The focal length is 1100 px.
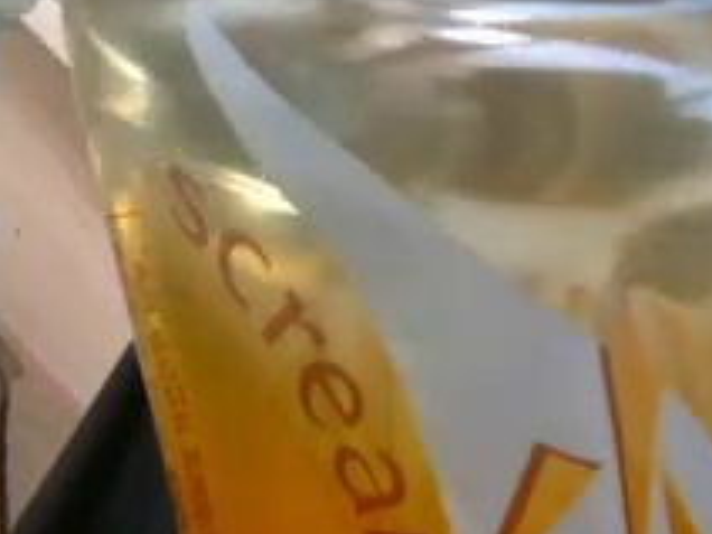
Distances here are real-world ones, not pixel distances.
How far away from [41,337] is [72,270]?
4.4 centimetres

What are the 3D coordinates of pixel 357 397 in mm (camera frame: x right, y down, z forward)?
(0, 8, 67)

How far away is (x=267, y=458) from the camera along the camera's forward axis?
0.07m

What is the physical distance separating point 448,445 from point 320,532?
0.01 metres

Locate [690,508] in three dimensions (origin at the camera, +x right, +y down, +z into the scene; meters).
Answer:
(0.022, 0.015, 0.068)

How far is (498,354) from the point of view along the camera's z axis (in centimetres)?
6.5

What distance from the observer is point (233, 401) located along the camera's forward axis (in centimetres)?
7.1

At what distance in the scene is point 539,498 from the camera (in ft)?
0.22

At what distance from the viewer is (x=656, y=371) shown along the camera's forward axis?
6.5cm

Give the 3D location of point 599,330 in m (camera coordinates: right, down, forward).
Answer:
(0.015, 0.004, 0.064)

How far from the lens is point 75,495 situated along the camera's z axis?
89 millimetres

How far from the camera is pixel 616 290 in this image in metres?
0.06

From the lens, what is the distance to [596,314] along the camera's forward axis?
0.211 ft

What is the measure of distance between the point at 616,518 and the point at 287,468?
21 mm

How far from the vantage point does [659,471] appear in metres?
0.07

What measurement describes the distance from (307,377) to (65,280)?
611mm
